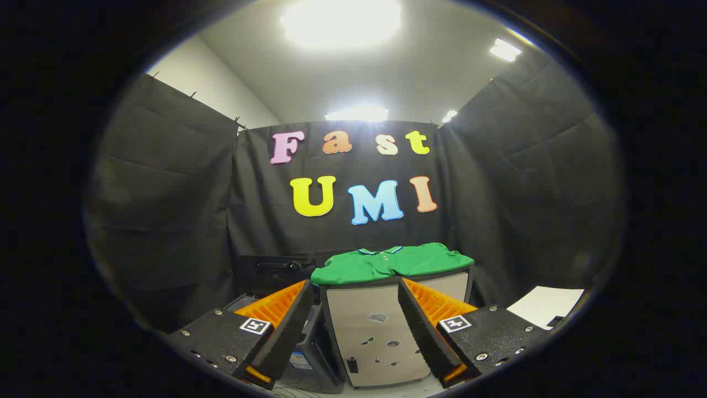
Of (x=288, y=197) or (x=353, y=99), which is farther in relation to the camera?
(x=353, y=99)

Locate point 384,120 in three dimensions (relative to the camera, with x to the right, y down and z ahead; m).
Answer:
(0.239, -0.909, 1.497)

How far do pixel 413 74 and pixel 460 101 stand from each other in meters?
1.26

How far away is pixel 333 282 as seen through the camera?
14.95 inches

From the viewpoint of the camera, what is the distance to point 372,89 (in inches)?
92.78

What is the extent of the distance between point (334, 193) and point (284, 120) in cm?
275.8

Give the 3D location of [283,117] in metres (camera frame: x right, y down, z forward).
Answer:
(-1.416, -1.913, 2.808)

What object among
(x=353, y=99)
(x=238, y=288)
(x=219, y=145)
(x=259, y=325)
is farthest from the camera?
(x=353, y=99)

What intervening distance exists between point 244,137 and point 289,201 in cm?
84.2

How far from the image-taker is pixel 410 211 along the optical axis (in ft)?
3.98

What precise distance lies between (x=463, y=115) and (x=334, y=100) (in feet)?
7.72

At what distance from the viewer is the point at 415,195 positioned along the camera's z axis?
1.24 m

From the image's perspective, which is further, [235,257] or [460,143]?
[460,143]

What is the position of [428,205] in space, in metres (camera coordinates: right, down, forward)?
(0.498, -0.003, 1.224)

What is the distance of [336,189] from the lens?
1.26 m

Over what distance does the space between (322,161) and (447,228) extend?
1083 millimetres

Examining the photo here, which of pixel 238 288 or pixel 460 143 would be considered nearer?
pixel 238 288

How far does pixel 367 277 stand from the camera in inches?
15.20

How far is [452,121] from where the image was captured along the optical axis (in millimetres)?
1217

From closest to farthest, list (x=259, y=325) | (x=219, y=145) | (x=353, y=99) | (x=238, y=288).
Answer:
(x=259, y=325) < (x=238, y=288) < (x=219, y=145) < (x=353, y=99)

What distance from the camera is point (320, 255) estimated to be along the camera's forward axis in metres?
1.10

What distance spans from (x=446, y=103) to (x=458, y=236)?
9.999ft

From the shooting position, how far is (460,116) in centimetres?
110.4
